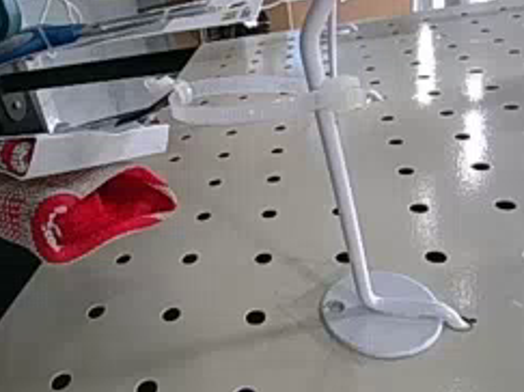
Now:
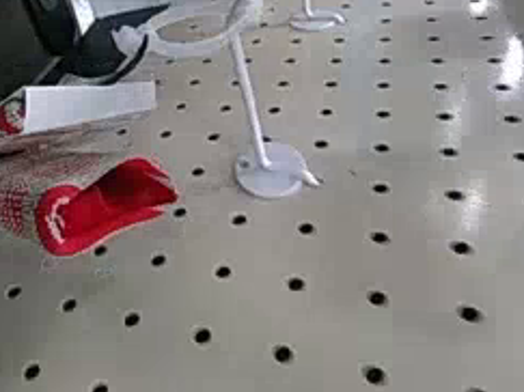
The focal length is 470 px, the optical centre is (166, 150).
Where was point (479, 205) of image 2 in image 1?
out of view
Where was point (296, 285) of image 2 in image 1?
out of view
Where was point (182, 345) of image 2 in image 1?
out of view
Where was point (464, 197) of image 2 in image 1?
out of view
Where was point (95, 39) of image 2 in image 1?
hidden
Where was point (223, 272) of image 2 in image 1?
out of view
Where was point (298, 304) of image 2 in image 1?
out of view
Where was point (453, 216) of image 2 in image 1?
out of view
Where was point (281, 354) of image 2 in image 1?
out of view
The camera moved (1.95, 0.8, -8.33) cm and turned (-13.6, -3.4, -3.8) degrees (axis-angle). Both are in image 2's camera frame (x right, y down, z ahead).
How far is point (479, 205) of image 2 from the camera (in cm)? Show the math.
Same point in image 1: out of view, so can't triangulate
Estimated depth ~ 19.1 cm
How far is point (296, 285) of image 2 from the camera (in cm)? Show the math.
Same point in image 1: out of view, so can't triangulate
Estimated depth ~ 18.5 cm
